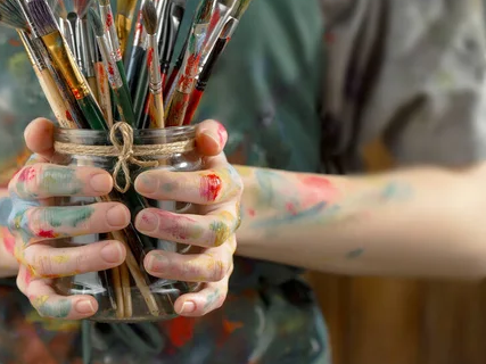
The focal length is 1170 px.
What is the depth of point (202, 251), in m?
0.684
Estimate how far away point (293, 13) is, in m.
0.836
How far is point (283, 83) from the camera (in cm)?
84.1
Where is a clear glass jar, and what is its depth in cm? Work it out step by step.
Pixel: (132, 274)
Endpoints: (128, 320), (134, 131)
Span in the image = √((134 - 128)² + (320 - 131)²) = 189 px
Physical span ≈ 11.0 cm
Distance from the camera = focal length × physical span / span in the image = 1170 × 11.0 / 189 = 68.1 cm
